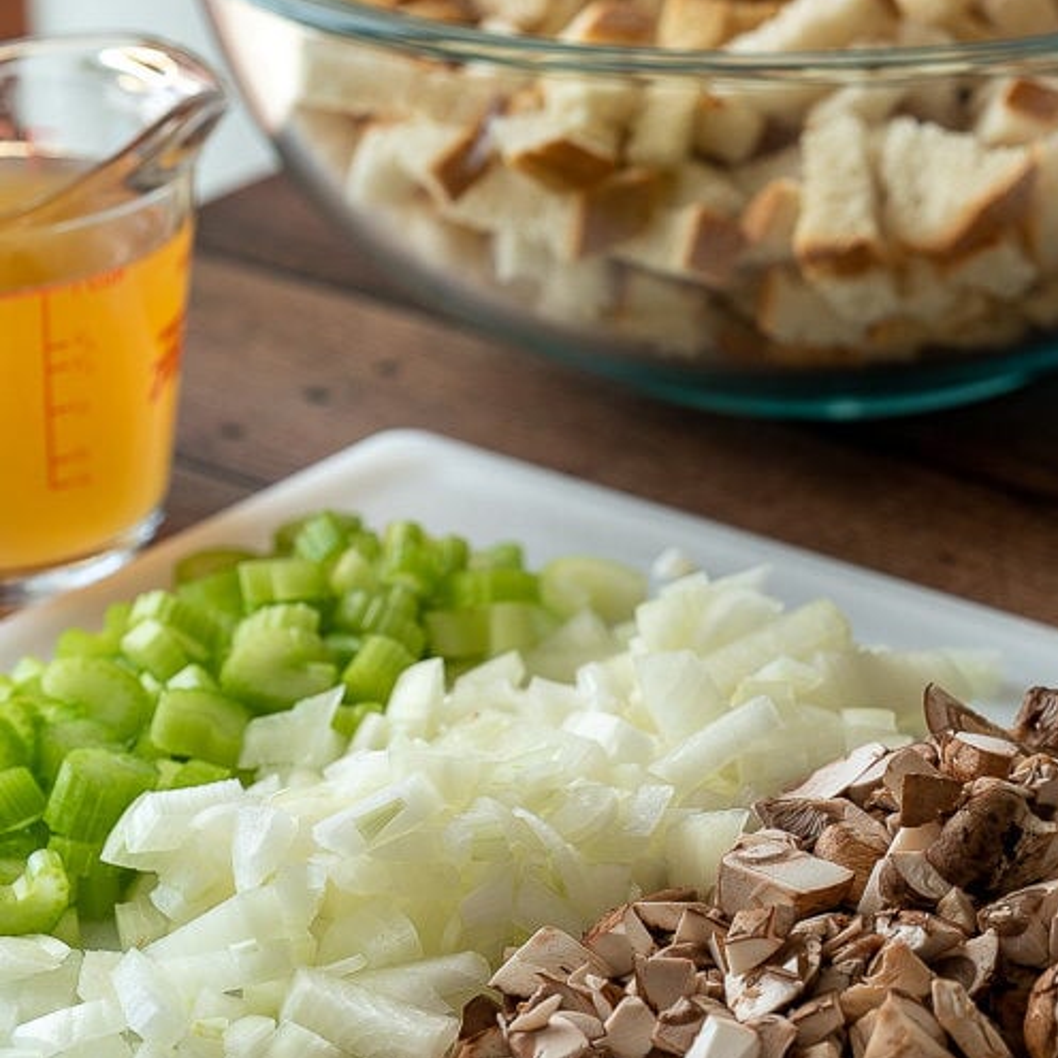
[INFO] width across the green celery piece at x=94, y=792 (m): 0.014
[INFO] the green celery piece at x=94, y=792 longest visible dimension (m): 0.020
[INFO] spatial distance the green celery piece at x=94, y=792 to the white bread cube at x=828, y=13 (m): 0.233
